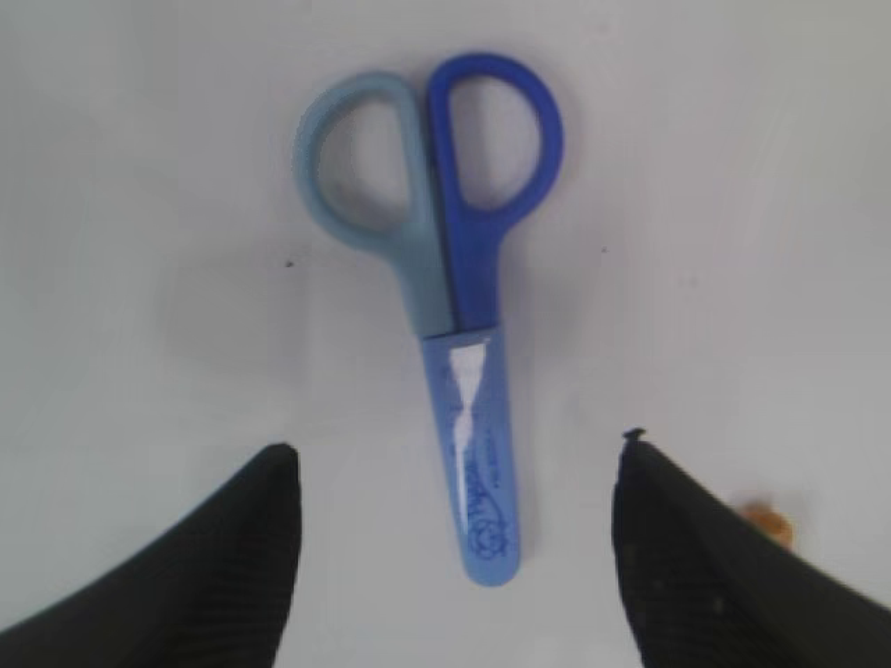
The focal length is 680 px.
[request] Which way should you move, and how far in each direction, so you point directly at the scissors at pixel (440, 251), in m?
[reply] 0.004 m to the left, 0.034 m up
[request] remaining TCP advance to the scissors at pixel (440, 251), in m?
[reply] 0.035 m
